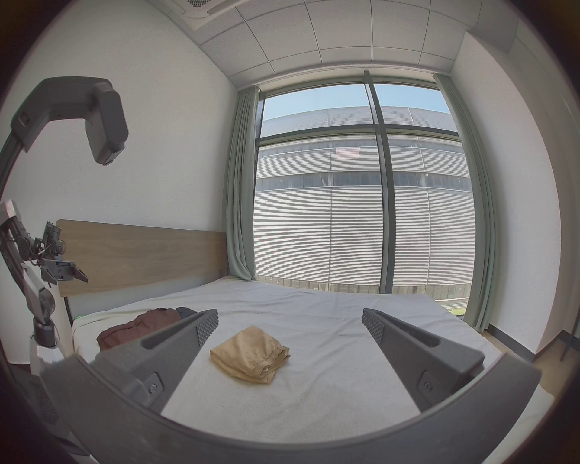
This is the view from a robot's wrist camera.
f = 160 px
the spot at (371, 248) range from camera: 4.6 feet
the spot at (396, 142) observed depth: 4.3 feet
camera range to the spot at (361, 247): 4.6 feet
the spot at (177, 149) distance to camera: 3.5 feet
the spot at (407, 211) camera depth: 4.0 feet
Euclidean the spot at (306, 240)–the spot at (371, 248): 2.1 feet
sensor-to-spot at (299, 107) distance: 5.6 feet
